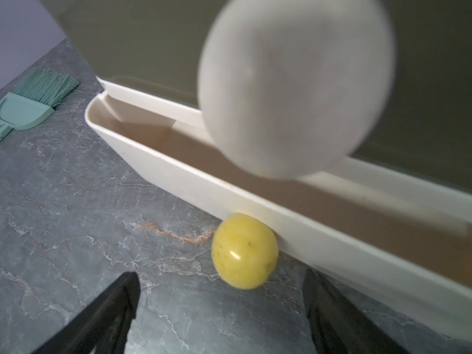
To point right at the mint hand brush located at (23, 113), I need to shift 329 mm left and 23 mm up.
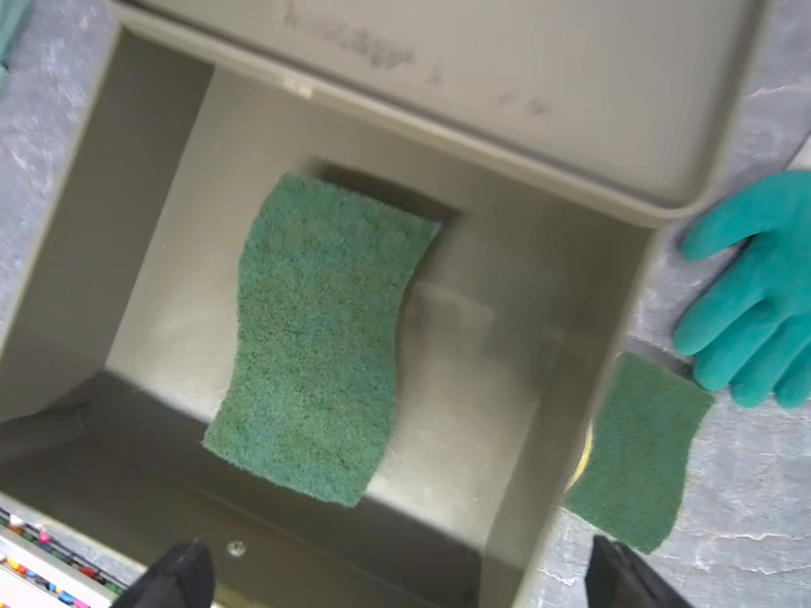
To point right at the sponge located at (320, 342), I need to shift 30 mm left and 1 mm up.
